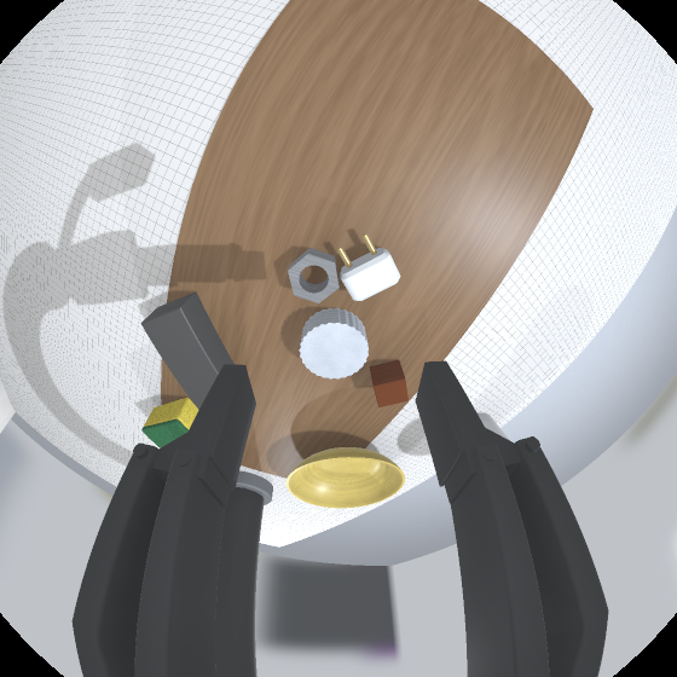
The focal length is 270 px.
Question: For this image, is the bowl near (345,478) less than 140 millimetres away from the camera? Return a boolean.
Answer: False

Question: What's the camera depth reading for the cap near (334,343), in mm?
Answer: 201

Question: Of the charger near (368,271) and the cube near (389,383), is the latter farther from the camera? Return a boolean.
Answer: True

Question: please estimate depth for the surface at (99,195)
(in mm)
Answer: 145

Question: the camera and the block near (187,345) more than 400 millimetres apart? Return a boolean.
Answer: False

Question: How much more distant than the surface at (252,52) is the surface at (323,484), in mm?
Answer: 241

